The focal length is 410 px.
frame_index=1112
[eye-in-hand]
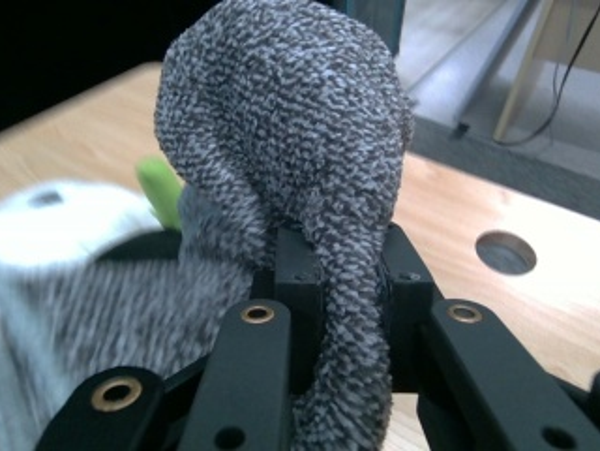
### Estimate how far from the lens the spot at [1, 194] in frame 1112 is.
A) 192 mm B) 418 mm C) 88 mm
B) 418 mm

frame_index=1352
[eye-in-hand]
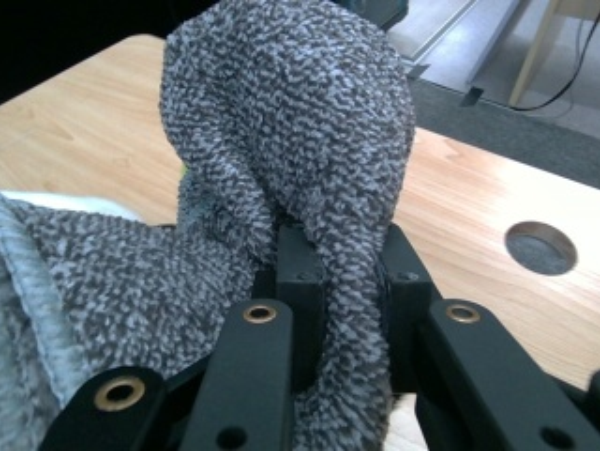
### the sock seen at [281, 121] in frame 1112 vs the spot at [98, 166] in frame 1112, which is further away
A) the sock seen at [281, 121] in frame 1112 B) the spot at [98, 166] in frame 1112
B) the spot at [98, 166] in frame 1112

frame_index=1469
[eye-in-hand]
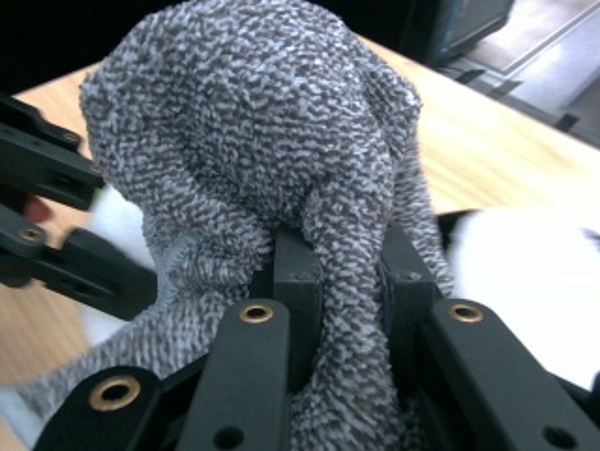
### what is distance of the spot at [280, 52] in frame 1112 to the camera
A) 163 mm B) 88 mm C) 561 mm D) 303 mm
B) 88 mm

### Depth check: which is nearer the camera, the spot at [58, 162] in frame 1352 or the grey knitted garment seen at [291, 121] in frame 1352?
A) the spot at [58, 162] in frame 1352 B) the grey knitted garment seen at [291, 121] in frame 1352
B) the grey knitted garment seen at [291, 121] in frame 1352

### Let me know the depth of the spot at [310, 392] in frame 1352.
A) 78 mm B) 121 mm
A) 78 mm

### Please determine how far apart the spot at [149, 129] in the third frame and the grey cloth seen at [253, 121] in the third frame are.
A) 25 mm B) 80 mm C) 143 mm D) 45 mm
A) 25 mm

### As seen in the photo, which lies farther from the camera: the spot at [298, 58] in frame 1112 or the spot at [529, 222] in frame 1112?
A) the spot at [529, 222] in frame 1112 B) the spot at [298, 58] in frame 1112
A) the spot at [529, 222] in frame 1112

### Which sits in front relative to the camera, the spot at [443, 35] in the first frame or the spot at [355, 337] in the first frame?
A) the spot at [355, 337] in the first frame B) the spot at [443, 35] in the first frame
A) the spot at [355, 337] in the first frame

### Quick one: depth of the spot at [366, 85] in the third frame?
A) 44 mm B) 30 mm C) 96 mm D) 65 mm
C) 96 mm

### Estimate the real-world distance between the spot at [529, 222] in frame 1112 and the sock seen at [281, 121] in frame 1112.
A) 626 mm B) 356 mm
B) 356 mm

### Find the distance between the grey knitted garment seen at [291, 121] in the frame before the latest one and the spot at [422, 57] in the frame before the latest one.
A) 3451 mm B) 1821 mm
B) 1821 mm

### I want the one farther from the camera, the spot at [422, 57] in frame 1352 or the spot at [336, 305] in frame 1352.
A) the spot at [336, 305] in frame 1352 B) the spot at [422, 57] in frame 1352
B) the spot at [422, 57] in frame 1352

